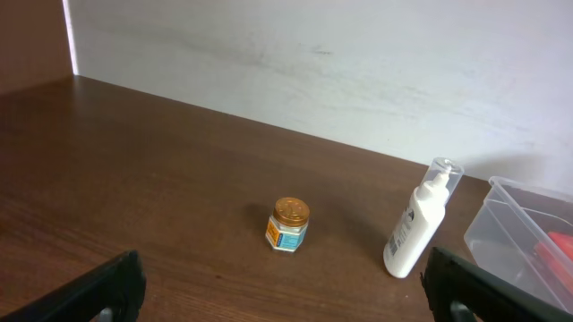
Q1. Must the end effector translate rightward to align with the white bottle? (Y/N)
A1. Y.

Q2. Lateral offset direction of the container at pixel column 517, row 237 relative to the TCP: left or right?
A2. Right.

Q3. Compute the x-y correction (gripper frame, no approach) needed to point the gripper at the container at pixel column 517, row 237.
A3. Right by 24.8 centimeters and down by 13.7 centimeters.

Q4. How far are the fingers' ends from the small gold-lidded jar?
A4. 21.0 centimeters.

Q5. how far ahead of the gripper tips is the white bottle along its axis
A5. 15.9 centimeters.

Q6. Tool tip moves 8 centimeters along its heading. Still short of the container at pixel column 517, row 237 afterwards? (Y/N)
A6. Y.

